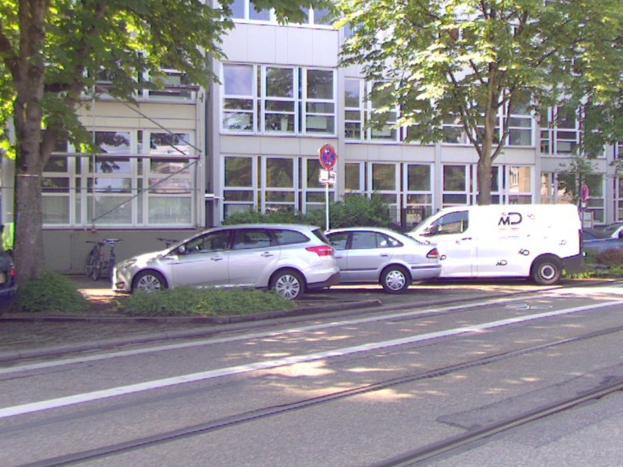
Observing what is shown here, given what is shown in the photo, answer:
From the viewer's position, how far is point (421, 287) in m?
14.9

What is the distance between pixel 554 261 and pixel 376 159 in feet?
52.3

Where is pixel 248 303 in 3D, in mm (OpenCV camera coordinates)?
(-992, 1047, 10647)

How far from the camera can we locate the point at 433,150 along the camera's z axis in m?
33.5

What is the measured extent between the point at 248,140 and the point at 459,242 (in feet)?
44.7

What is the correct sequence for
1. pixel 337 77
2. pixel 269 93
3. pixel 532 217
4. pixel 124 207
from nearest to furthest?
pixel 532 217
pixel 124 207
pixel 269 93
pixel 337 77

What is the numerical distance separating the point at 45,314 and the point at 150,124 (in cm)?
1185

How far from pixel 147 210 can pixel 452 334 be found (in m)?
14.1

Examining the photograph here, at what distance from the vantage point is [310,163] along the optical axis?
29.8 m

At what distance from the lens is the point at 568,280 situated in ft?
56.0

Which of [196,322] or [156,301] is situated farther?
[156,301]

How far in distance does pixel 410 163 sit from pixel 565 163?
12.1 m

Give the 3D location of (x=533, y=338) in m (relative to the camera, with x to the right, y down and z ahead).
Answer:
(2.69, 1.22, 8.57)

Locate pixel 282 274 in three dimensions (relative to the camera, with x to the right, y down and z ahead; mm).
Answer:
(-575, 754, 13356)

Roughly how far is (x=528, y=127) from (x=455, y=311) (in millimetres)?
26489

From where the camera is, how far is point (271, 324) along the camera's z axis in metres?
9.78

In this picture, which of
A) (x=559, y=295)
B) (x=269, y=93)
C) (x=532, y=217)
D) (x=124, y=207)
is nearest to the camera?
(x=559, y=295)

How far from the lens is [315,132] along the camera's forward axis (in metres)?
29.9

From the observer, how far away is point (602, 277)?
18.1m

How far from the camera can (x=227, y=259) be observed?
13349mm

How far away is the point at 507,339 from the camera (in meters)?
8.42

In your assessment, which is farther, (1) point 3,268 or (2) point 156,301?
(2) point 156,301

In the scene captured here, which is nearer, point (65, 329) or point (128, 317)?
point (65, 329)
